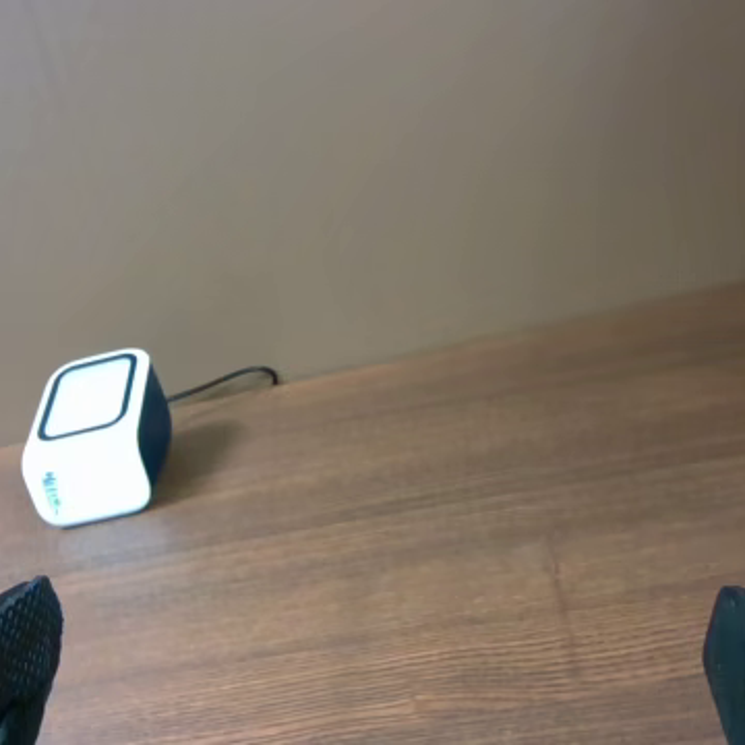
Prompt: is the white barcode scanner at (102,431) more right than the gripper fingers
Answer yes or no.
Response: No.

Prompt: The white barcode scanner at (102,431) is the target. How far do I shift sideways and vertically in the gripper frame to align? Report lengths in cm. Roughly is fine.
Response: Left by 21 centimetres and down by 17 centimetres.

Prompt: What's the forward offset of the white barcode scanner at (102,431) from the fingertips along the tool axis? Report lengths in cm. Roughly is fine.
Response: 35 centimetres.

